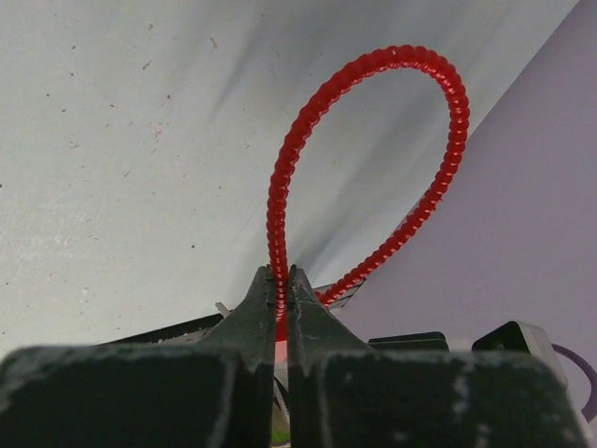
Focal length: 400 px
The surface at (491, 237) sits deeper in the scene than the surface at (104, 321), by 0.390 meters.
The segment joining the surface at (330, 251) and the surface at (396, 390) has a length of 0.523 meters.
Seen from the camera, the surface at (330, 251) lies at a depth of 0.554 meters.
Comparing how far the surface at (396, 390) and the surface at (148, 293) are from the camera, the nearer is the surface at (396, 390).
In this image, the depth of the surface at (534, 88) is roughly 0.652 meters.
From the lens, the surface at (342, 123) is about 0.344 meters away.
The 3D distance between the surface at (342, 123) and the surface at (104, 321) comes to 0.247 meters.
